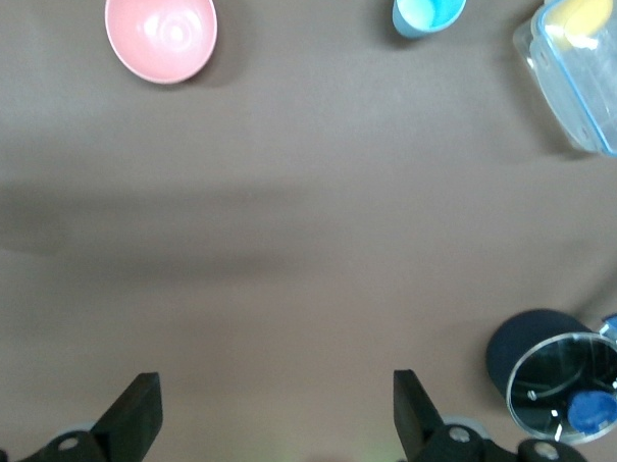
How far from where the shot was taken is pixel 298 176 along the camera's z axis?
0.551m

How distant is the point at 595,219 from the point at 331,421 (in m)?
0.502

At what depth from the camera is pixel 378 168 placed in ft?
1.788

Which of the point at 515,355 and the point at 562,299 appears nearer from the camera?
the point at 515,355

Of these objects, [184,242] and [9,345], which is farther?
[9,345]

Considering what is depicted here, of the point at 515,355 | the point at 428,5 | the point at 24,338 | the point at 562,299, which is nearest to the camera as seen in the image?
the point at 428,5

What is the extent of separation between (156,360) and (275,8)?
54.7 centimetres

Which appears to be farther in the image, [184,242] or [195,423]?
[195,423]

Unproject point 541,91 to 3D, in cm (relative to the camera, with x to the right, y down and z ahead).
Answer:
(30.4, -18.3, 51.4)

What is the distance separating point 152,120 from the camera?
1.764 ft

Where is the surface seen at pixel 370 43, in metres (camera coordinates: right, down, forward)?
(0.080, -0.241, 0.506)

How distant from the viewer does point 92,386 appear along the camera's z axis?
645 millimetres

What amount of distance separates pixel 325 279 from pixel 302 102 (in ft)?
0.833

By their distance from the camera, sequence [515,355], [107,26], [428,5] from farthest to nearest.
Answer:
[515,355] → [428,5] → [107,26]

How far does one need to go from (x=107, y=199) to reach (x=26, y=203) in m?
0.124

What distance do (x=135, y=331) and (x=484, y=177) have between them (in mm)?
572

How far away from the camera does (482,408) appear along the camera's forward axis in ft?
2.085

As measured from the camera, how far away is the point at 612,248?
1.848ft

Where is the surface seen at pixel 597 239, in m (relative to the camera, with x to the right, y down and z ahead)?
(0.412, 0.012, 0.561)

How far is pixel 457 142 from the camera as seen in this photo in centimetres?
53.3

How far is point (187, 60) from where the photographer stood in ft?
1.634

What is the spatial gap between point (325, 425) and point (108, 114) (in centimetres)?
58.2

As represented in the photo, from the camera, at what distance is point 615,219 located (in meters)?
0.553
